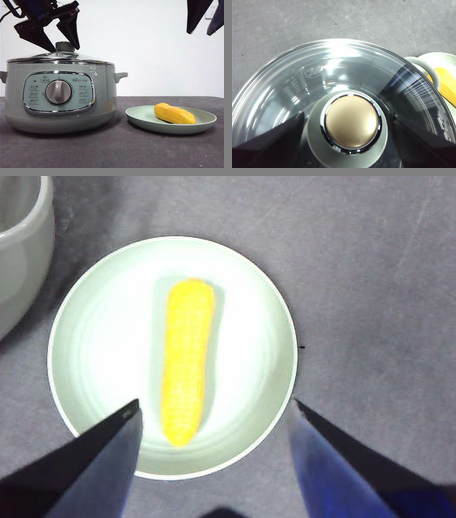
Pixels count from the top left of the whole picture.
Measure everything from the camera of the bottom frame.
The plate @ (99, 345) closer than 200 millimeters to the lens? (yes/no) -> No.
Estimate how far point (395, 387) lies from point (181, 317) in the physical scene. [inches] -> About 7.7 inches.
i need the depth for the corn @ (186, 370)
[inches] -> Maybe 11.8 inches.
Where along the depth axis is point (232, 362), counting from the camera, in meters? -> I'd say 0.338 meters.
